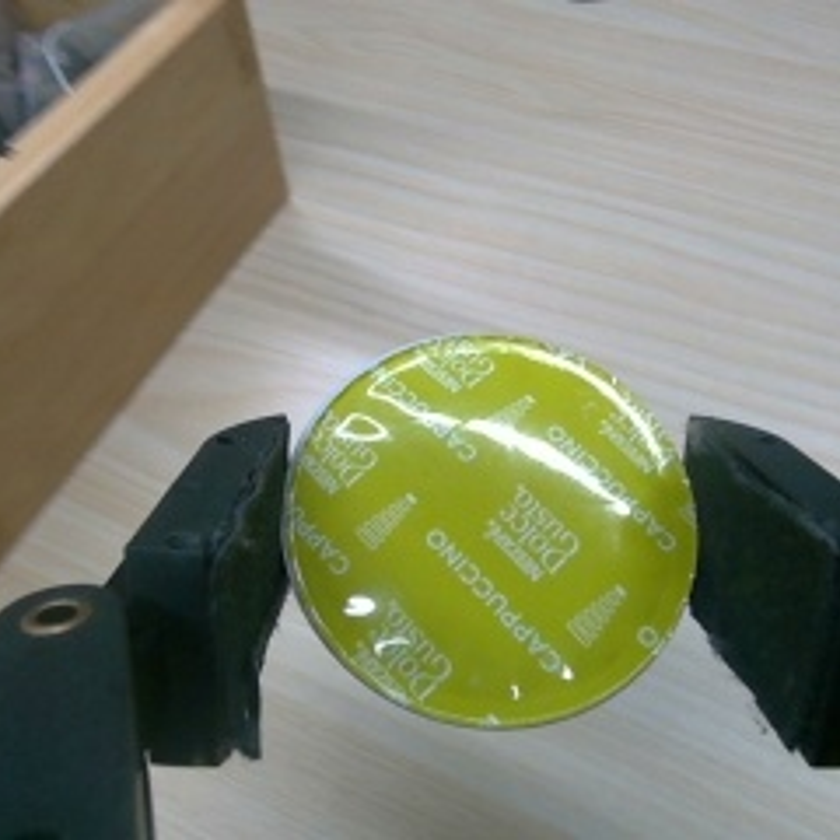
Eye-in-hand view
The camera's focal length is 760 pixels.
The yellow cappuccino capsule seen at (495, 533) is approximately 4.5 cm in width.
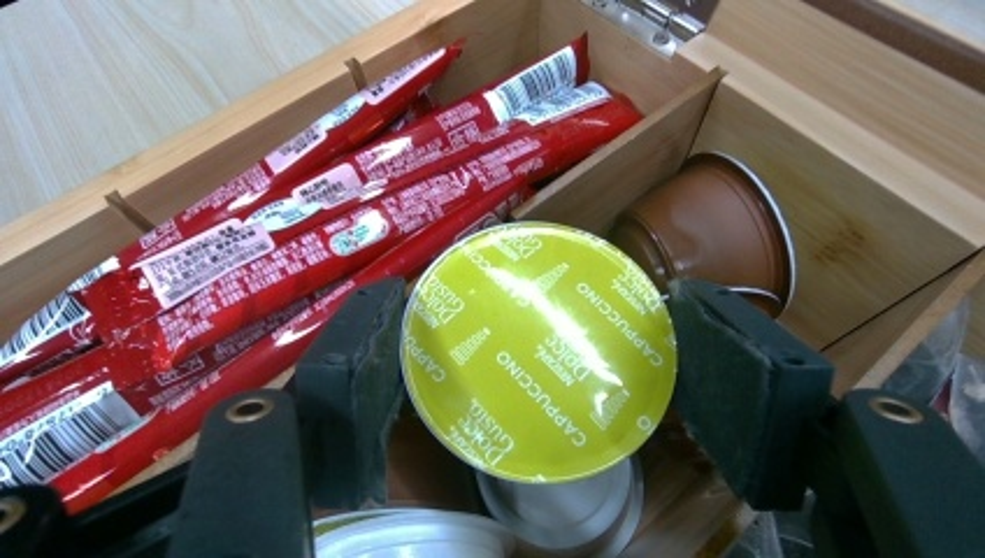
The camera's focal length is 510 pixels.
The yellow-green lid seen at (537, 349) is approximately 4.5 cm in width.
